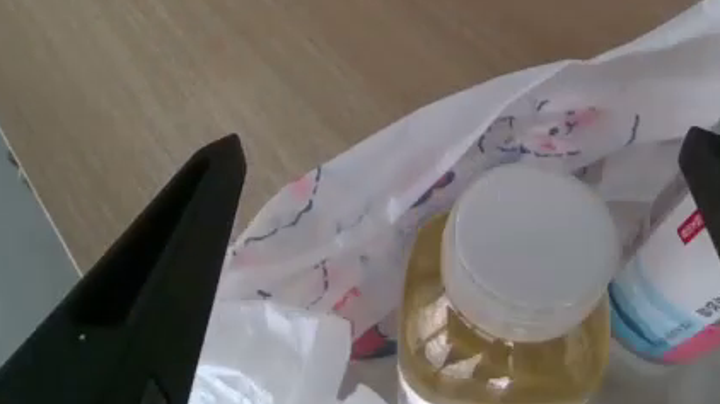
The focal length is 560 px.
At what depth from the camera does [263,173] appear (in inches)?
13.83

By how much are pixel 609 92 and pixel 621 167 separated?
37 millimetres

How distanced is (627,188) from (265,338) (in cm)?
17.6

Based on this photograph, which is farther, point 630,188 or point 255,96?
point 255,96

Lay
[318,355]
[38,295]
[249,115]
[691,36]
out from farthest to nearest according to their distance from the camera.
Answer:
[38,295]
[249,115]
[691,36]
[318,355]

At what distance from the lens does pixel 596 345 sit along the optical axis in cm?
14.2

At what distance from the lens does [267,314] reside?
184mm

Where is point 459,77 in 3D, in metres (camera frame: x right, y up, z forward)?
(0.070, 0.086, 0.375)

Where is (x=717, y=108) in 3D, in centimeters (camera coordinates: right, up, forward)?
(16.6, 4.3, 23.9)

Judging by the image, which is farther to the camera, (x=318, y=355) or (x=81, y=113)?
(x=81, y=113)

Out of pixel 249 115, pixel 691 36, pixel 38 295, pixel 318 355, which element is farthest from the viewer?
pixel 38 295

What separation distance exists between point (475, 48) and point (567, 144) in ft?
0.49

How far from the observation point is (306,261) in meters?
0.25

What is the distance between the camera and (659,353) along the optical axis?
22.0 cm

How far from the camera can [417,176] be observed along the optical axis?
0.27m

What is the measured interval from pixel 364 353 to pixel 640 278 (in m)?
0.14

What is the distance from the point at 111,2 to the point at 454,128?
1.023ft

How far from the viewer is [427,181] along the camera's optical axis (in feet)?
0.87

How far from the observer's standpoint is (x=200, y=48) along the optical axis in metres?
0.41

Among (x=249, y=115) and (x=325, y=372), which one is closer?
(x=325, y=372)

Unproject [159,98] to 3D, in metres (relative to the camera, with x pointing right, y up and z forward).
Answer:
(-0.134, 0.071, 0.388)

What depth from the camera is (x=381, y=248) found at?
0.26 meters

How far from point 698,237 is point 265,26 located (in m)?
0.33
